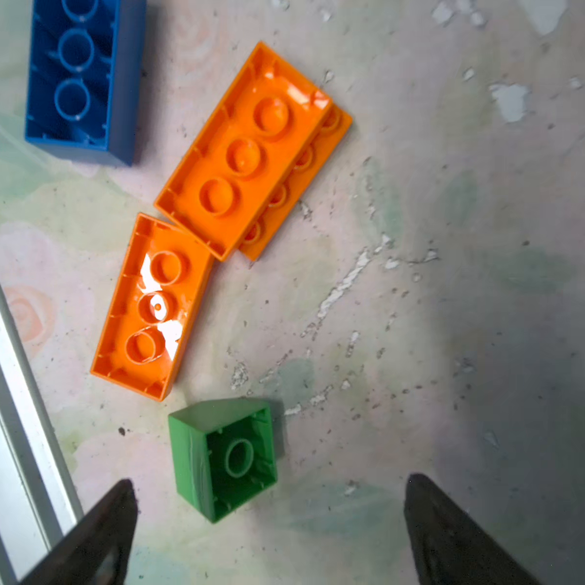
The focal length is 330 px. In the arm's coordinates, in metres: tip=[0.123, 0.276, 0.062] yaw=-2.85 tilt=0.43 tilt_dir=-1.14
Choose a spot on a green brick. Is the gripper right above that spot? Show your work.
Green brick: pixel (223, 459)
Spot straight below the gripper: (269, 431)
Gap right in the picture ≈ -0.016 m
Gap up in the picture ≈ -0.006 m
Picture right, in the arm's axes = (cos(yaw), sin(yaw)) = (cos(-2.85), sin(-2.85)) = (-0.958, -0.287)
Picture up, in the arm's axes = (-sin(yaw), cos(yaw)) = (0.287, -0.958)
Move = gap right × picture right + gap up × picture up = -0.016 × (-0.958, -0.287) + (-0.006) × (0.287, -0.958) = (0.014, 0.010) m
Goal = tip + move = (0.123, 0.276) + (0.014, 0.010) = (0.137, 0.286) m
Length of the move = √(0.014² + 0.010²) = 0.017 m
Lined up (within 0.02 m)? 0.017 < 0.02, so yes
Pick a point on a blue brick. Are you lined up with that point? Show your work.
Blue brick: pixel (84, 76)
Spot straight below the gripper: (269, 431)
Gap right in the picture ≈ -0.067 m
Gap up in the picture ≈ 0.128 m
Picture right, in the arm's axes = (cos(yaw), sin(yaw)) = (cos(-2.85), sin(-2.85)) = (-0.958, -0.287)
Picture up, in the arm's axes = (-sin(yaw), cos(yaw)) = (0.287, -0.958)
Move = gap right × picture right + gap up × picture up = -0.067 × (-0.958, -0.287) + 0.128 × (0.287, -0.958) = (0.101, -0.103) m
Goal = tip + move = (0.123, 0.276) + (0.101, -0.103) = (0.224, 0.173) m
Length of the move = √(0.101² + (-0.103)²) = 0.144 m
Lined up (within 0.02 m)? 0.144 ≥ 0.02, so no
